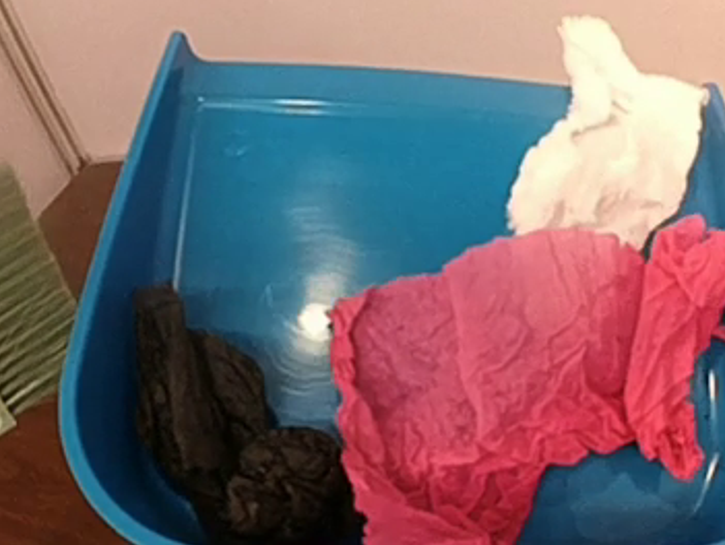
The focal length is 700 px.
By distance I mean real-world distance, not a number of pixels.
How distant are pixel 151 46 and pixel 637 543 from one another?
2.553 feet

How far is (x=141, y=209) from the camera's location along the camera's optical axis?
0.123 meters

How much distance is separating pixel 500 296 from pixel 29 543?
482 mm

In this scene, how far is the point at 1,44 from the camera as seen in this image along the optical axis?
2.622 feet

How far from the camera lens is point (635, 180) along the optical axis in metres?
0.127

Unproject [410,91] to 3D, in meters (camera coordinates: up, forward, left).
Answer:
(0.039, 0.148, -0.010)

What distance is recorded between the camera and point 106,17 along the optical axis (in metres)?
0.747

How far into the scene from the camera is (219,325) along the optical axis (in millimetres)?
124

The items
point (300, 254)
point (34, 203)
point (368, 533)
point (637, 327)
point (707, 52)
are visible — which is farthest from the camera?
point (34, 203)

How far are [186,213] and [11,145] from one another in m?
0.837

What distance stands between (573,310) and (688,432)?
0.100 feet

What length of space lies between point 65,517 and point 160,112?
1.416 feet

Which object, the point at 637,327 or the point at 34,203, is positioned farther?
the point at 34,203

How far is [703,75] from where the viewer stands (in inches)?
21.92

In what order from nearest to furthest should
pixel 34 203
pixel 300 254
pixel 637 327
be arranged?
pixel 637 327
pixel 300 254
pixel 34 203

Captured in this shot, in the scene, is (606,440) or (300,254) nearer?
(606,440)

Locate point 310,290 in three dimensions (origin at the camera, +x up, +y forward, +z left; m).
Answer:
(-0.003, 0.127, 0.009)

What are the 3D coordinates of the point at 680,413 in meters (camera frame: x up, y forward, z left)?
(-0.024, 0.107, -0.053)

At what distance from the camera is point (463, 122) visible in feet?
0.482

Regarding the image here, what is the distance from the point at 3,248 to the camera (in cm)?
31.1

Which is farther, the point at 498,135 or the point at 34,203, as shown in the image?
the point at 34,203

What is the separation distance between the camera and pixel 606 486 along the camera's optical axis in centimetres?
10.6

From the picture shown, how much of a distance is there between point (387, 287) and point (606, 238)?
3.6cm
